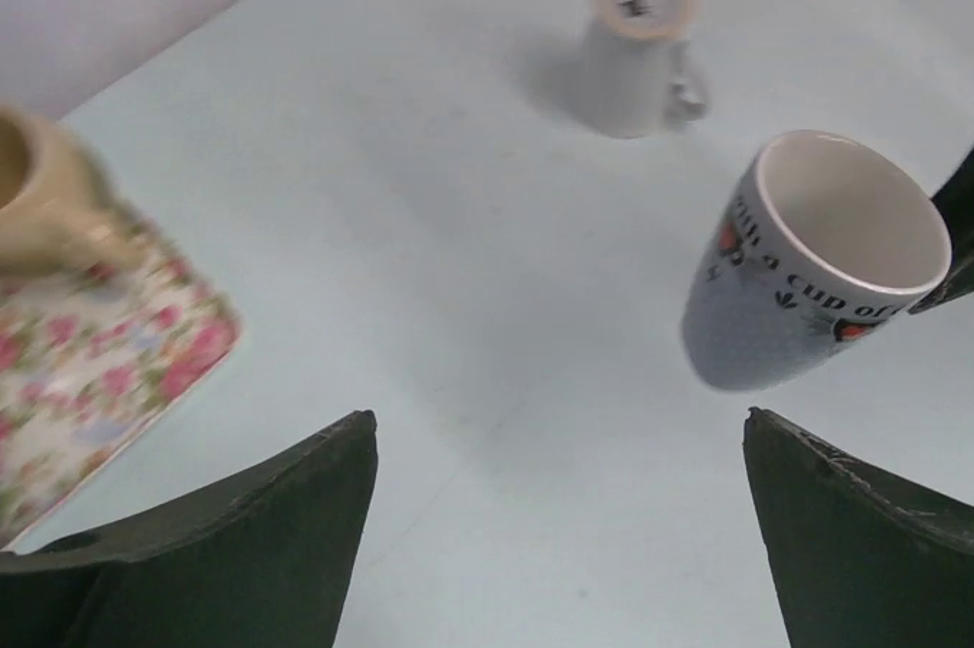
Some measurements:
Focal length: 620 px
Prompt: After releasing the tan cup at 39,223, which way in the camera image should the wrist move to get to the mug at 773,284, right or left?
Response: Right.

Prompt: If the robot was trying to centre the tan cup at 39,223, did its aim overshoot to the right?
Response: Yes.

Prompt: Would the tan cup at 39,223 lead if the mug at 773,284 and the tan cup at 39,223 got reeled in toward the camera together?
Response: No.

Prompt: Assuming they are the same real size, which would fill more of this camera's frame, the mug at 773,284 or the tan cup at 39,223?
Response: The mug.

